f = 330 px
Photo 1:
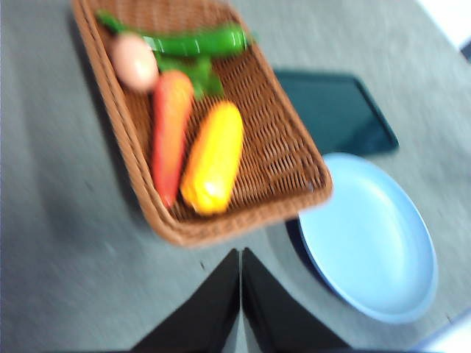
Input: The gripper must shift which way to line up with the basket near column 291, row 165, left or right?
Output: The basket near column 291, row 165? right.
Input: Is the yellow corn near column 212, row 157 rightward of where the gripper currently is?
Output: No
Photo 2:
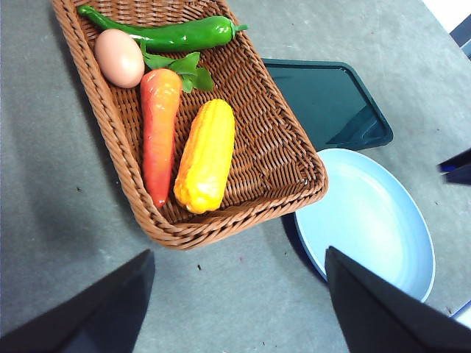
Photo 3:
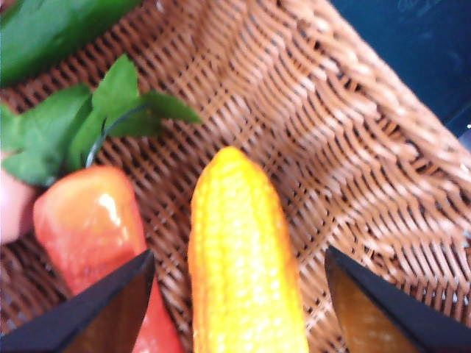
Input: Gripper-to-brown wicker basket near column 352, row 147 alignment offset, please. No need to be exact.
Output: Slide 5cm right and 3cm up.
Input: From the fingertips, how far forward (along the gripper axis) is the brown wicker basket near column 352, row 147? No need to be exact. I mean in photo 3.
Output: About 4cm.
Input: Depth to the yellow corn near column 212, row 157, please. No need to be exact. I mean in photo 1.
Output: 30cm.
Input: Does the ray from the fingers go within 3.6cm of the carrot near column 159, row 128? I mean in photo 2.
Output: No
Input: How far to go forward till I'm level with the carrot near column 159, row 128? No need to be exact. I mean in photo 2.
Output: About 20cm along the axis.
